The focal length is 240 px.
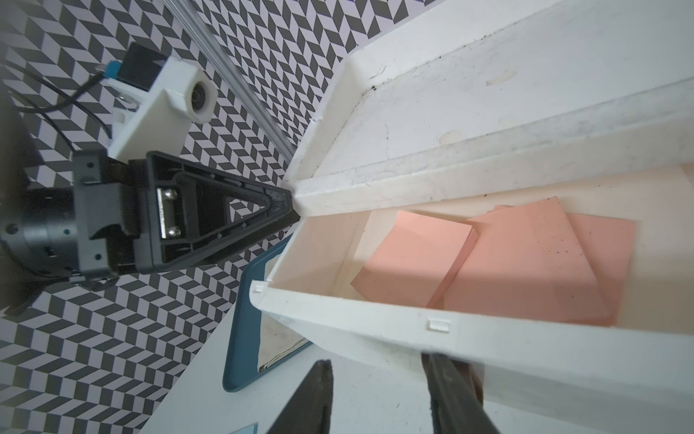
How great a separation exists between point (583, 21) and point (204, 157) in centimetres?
65.3

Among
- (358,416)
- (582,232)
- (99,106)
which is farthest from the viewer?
(99,106)

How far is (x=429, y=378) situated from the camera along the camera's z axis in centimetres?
8.6

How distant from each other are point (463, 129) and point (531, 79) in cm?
4.5

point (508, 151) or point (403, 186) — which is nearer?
point (508, 151)

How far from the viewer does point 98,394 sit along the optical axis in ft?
1.480

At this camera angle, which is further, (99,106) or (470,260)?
(99,106)

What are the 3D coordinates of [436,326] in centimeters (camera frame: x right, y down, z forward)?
(2.5, 3.2, 8.5)

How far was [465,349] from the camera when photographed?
0.077m

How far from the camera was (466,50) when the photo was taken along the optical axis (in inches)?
8.08

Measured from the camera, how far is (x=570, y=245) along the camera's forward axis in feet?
0.414

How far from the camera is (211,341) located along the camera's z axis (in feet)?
1.696

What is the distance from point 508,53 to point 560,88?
0.203 feet

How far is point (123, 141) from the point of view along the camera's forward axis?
14.9 cm

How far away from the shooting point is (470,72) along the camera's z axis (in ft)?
0.597

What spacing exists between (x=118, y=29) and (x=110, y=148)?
1.644 feet

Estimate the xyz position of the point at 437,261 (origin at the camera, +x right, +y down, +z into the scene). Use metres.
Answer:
(0.046, 0.020, 0.153)
